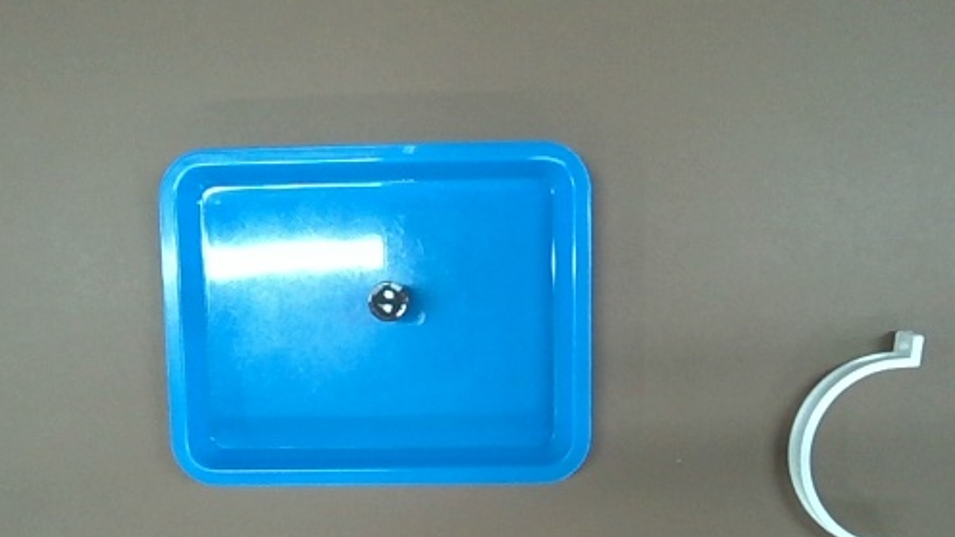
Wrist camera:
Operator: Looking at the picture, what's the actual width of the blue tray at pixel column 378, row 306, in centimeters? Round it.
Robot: approx. 33 cm
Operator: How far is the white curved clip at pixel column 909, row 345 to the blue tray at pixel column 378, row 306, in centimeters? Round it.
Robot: approx. 41 cm
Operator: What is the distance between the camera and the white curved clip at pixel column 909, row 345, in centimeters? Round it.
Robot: approx. 58 cm
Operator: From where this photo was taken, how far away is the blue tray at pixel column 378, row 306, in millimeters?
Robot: approx. 559 mm
